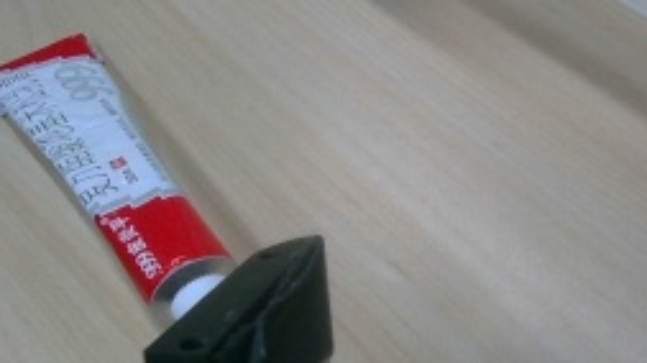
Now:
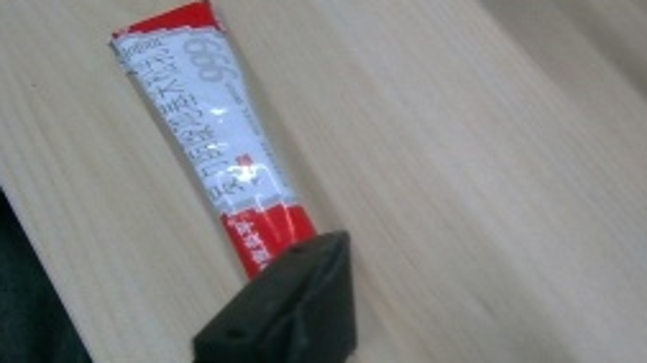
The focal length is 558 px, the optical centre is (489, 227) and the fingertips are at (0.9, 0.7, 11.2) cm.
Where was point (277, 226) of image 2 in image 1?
[157, 219]
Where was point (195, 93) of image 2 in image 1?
[66, 112]
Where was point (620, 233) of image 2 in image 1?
[530, 174]
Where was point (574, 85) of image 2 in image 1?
[462, 48]
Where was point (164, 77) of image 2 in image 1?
[32, 103]
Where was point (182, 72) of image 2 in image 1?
[52, 96]
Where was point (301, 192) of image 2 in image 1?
[185, 186]
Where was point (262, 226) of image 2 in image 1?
[138, 220]
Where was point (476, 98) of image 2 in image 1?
[365, 76]
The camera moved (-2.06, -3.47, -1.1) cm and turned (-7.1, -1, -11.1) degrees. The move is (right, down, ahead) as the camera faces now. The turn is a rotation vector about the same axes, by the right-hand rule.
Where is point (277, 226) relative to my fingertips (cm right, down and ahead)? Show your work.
Same point in image 1: (157, 219)
Lens distortion: small
With the camera's turn undone = (157, 219) rotated by (7.1, 1, 11.1) degrees = (179, 87)
Shift in y = 87 - 226 = -139 px
Pixels from centre = 87 - 227 = -140 px
Depth = (focal length * move down - pixels from centre * move ahead) / shift = (558 * (-3.47) - (-140) * (-1.1)) / (-139) = (-1936.26 - 154) / (-139) = -2090.26 / (-139) = 15.0 cm
Right of the camera = (x - centre x) * depth / focal length = (277 - 489) * 15.0 / 558 = -5.7 cm
Down from the camera = (y - centre y) * depth / focal length = (226 - 227) * 15.0 / 558 = 0.0 cm
Offset = (right, down, depth) - fingertips = (-5.7, 0.0, 15.0) - (0.9, 0.7, 11.2) = (-6.6, -0.7, 3.8) cm
If I closed now, would that point be between the fingertips? no
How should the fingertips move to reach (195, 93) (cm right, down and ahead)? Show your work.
Same point in image 1: (66, 112)
Lens distortion: small
With the camera's turn undone = (66, 112) rotated by (7.1, 1, 11.1) degrees = (101, -42)
Shift in y = -42 - 93 = -135 px
Pixels from centre = -42 - 227 = -269 px
Depth = (focal length * move down - pixels from centre * move ahead) / shift = (558 * (-3.47) - (-269) * (-1.1)) / (-135) = (-1936.26 - 295.9) / (-135) = -2232.16 / (-135) = 16.5 cm
Right of the camera = (x - centre x) * depth / focal length = (195 - 489) * 16.5 / 558 = -8.7 cm
Down from the camera = (y - centre y) * depth / focal length = (93 - 227) * 16.5 / 558 = -4.0 cm
Offset = (right, down, depth) - fingertips = (-8.7, -4.0, 16.5) - (0.9, 0.7, 11.2) = (-9.6, -4.7, 5.3) cm
If I closed now, would that point be between the fingertips? no
